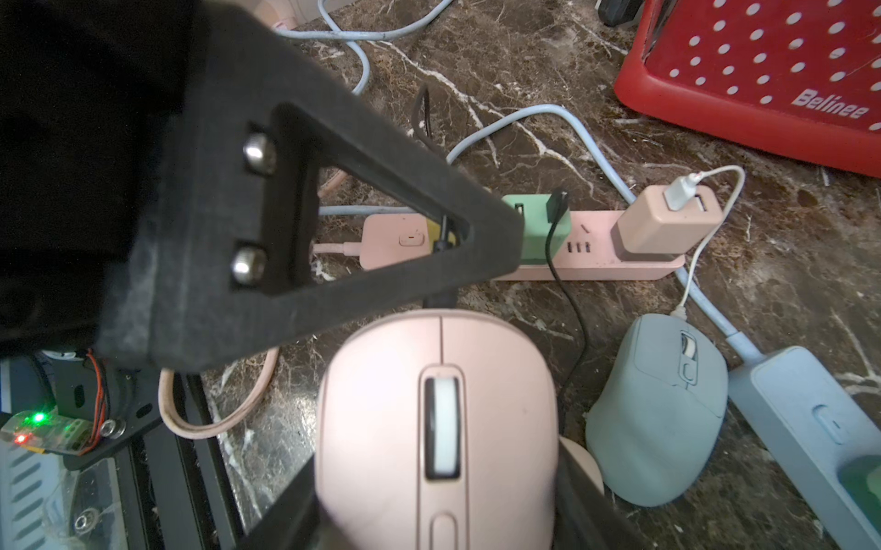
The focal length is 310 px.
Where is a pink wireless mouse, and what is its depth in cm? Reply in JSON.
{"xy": [436, 445], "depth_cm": 6.6}
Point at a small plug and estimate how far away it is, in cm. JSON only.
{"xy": [680, 191], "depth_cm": 16.7}
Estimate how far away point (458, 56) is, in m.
0.346
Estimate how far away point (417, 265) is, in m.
0.076
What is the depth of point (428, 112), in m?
0.312
